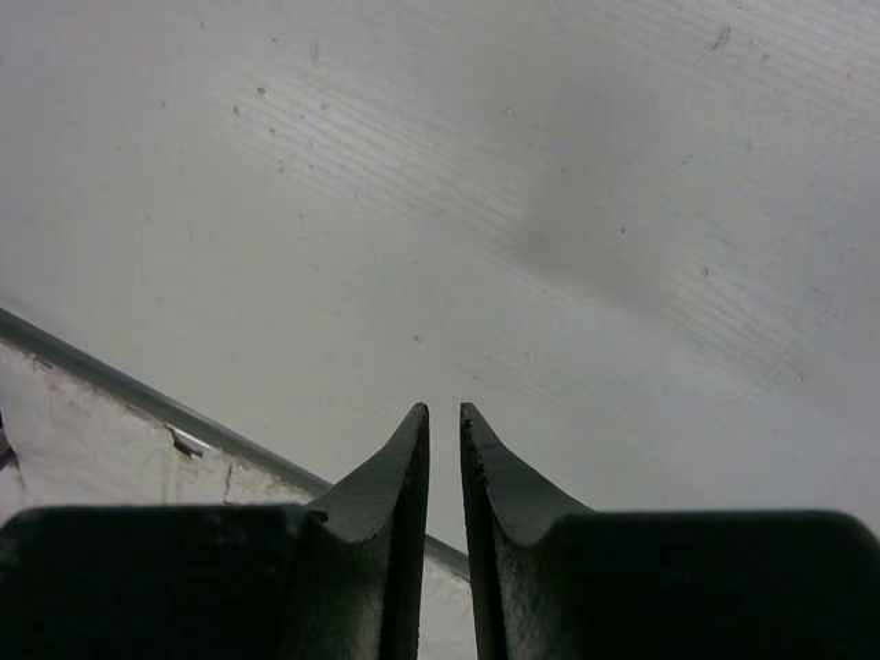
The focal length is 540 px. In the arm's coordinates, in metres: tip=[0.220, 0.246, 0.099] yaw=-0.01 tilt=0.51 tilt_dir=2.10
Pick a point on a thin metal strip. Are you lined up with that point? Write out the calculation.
Thin metal strip: at (110, 371)
Going straight down, the gripper lands at: (508, 293)
Gap right in the picture ≈ -0.231 m
Gap up in the picture ≈ -0.070 m
Picture right, in the arm's axes = (cos(yaw), sin(yaw)) = (cos(-0.01), sin(-0.01)) = (1.000, -0.010)
Picture up, in the arm's axes = (-sin(yaw), cos(yaw)) = (0.010, 1.000)
Move = gap right · picture right + gap up · picture up = -0.231 · (1.000, -0.010) + (-0.070) · (0.010, 1.000) = (-0.232, -0.068) m
Target = tip + move = (0.220, 0.246) + (-0.232, -0.068) = (-0.012, 0.178) m
Distance to move = √((-0.232)² + (-0.068)²) = 0.242 m
Lined up (within 0.02 m)? 0.242 ≥ 0.02, so no
